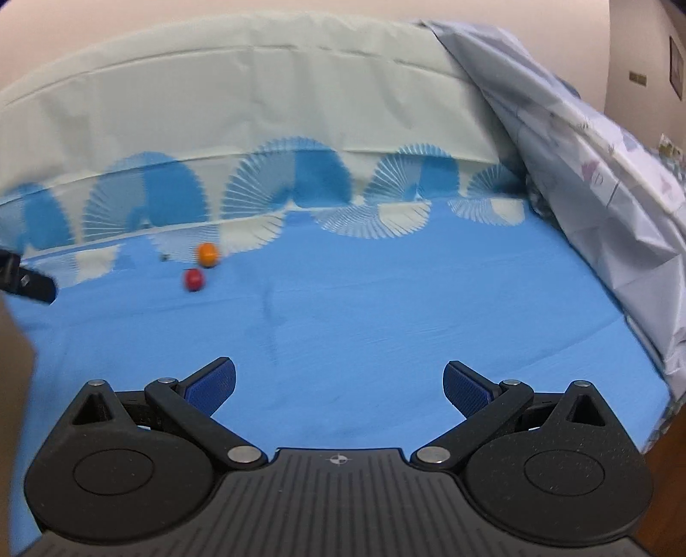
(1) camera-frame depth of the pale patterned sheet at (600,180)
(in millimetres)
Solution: Roughly 472 millimetres.
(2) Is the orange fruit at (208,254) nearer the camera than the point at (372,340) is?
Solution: No.
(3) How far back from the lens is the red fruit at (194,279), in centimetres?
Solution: Roughly 41.7 centimetres.
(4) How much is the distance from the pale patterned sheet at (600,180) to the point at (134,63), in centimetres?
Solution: Roughly 94.1 centimetres.
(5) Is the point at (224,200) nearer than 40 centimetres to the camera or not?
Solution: No.
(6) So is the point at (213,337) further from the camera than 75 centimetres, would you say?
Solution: No.
